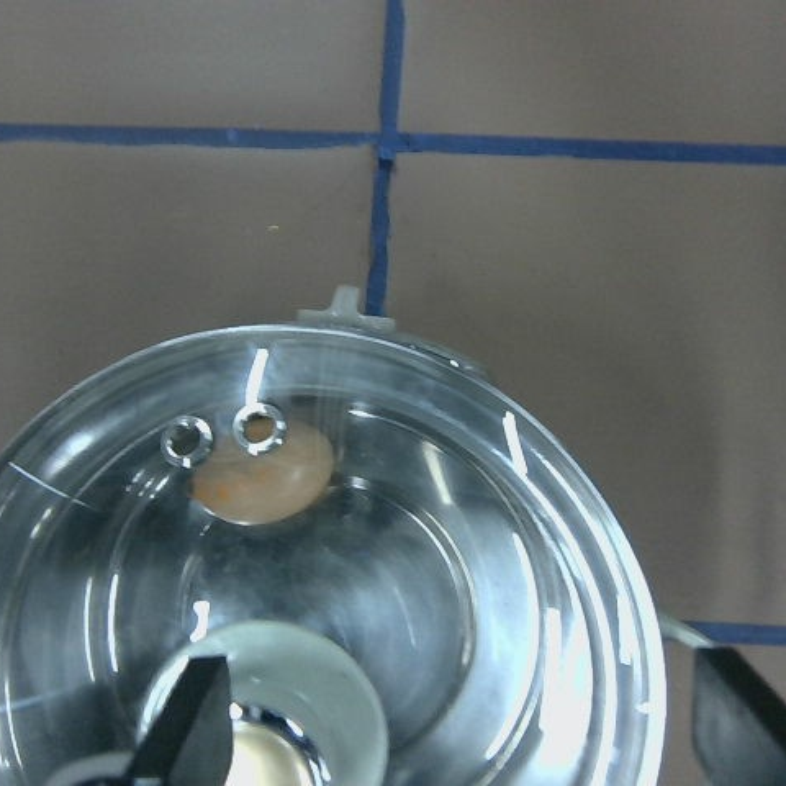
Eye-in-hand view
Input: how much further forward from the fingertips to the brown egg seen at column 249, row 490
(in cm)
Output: 15.5 centimetres
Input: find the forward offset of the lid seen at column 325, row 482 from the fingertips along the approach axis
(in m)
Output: 0.164 metres
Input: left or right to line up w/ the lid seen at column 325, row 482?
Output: left
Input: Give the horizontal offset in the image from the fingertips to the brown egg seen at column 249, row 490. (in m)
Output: left by 0.075 metres
